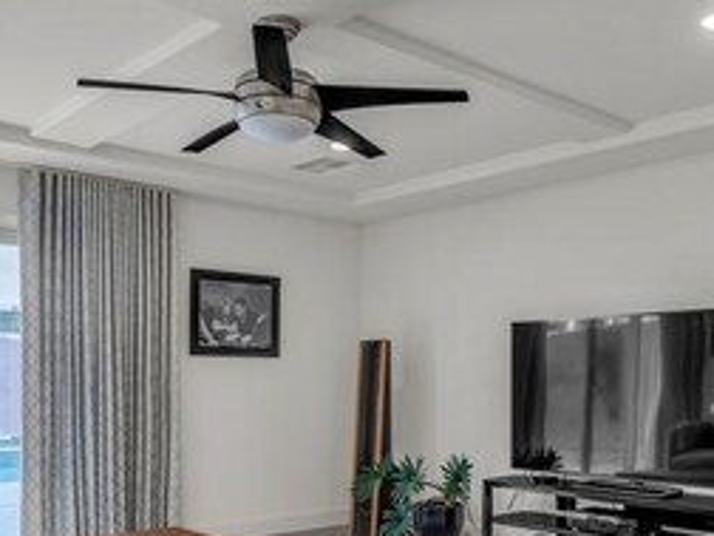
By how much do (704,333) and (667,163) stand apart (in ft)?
3.49

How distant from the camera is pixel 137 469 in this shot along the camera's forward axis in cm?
526

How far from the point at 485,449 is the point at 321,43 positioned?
319 centimetres

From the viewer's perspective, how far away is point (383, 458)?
19.4 feet

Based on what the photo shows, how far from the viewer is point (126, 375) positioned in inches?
208

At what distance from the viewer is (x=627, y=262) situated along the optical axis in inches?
197

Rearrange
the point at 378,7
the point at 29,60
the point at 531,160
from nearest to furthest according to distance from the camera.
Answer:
1. the point at 378,7
2. the point at 29,60
3. the point at 531,160

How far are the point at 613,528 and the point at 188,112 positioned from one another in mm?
3028

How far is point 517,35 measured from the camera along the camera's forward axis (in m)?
3.41

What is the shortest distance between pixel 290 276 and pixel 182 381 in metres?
1.16

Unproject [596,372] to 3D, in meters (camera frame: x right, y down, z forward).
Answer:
(1.32, 0.59, 4.75)

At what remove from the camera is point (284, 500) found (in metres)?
6.09

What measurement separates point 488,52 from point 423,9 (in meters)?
0.48

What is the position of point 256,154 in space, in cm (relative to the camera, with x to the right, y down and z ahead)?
(-57, -62, 509)

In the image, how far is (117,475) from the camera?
5128mm

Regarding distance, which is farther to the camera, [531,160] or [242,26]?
[531,160]

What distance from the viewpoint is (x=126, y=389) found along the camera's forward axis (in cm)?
526

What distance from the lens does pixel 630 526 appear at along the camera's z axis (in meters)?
4.41

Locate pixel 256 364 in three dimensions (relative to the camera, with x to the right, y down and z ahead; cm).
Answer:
(-71, 70, 606)

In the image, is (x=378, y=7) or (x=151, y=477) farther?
(x=151, y=477)

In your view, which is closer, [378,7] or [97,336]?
[378,7]

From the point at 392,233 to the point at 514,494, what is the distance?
7.11ft

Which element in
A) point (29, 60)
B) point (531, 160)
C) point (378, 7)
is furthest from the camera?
point (531, 160)
